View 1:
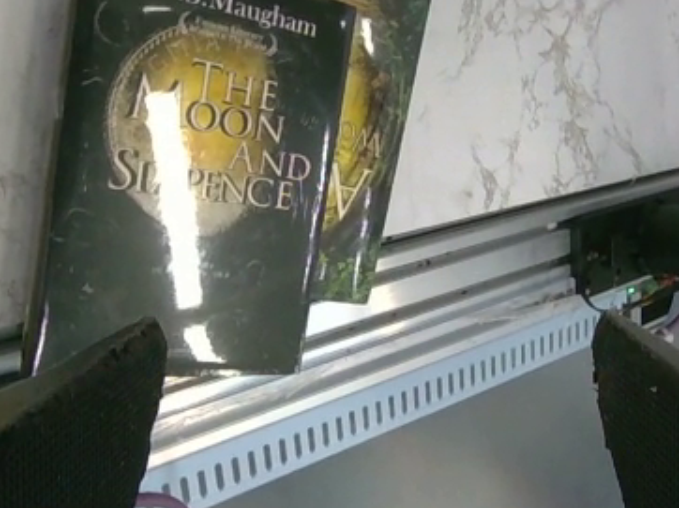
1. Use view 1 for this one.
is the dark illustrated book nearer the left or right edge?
left
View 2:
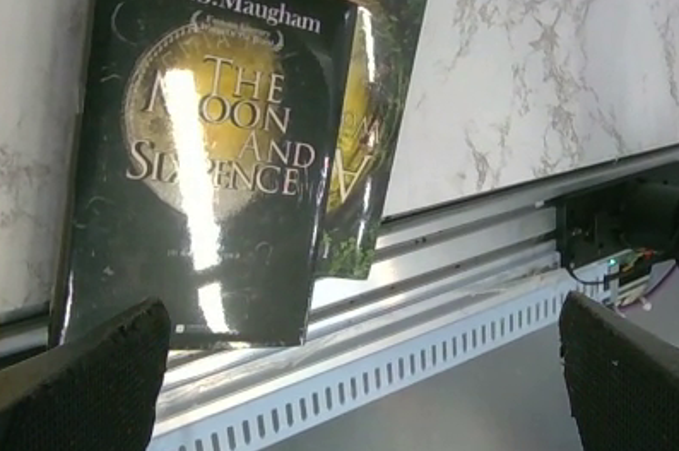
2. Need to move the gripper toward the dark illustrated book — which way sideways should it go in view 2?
left
